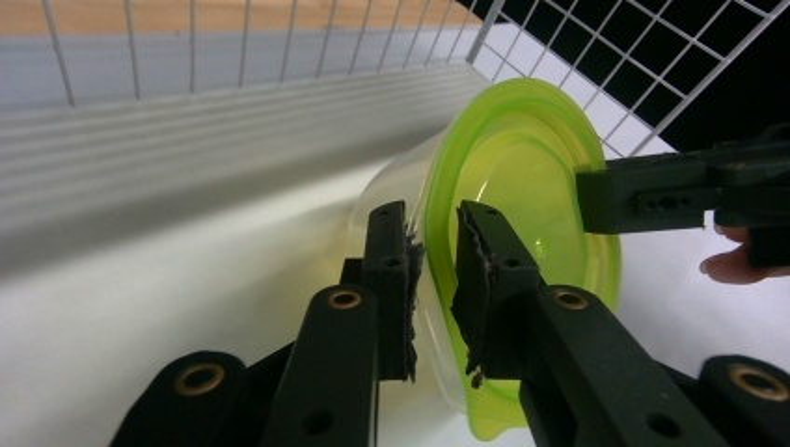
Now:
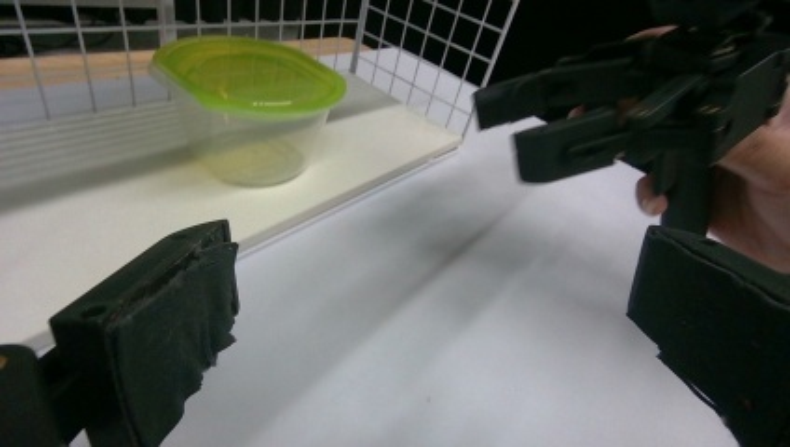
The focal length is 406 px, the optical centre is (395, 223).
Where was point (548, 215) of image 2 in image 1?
[707, 320]
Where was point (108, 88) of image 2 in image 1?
[161, 58]
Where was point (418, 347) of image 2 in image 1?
out of view
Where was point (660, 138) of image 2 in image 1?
moved
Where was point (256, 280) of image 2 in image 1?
hidden
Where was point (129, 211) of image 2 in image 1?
[162, 298]
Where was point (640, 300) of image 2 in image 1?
on the gripper
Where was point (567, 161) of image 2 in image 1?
moved
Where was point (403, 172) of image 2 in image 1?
hidden
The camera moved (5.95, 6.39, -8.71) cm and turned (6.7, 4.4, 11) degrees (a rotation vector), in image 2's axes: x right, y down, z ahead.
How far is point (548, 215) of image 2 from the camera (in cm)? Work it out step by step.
Same point in image 1: (707, 320)
Lens distortion: small
With the camera's turn undone = (707, 320) rotated by (-6.7, -4.4, -11) degrees = (684, 307)
Parallax in x = 684 − 548 = 136 px
Pixels from centre = 684 − 395 = 289 px
Depth = (focal length × move right − pixels from centre × move ahead) ÷ parallax = (406 × 5.95 − 289 × (-8.71)) ÷ 136 = (2415.7 − (-2517.19)) ÷ 136 = 4932.89 ÷ 136 = 36.3 cm
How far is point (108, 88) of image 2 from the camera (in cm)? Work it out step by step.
Same point in image 1: (161, 58)
Lens distortion: small
With the camera's turn undone = (161, 58) rotated by (-6.7, -4.4, -11) degrees = (103, 155)
Parallax in y = 155 − 88 = 67 px
Pixels from centre = 155 − 223 = -68 px
Depth = (focal length × move down − pixels from centre × move ahead) ÷ parallax = (406 × 6.39 − (-68) × (-8.71)) ÷ 67 = (2594.34 − 592.28) ÷ 67 = 2002.06 ÷ 67 = 29.9 cm
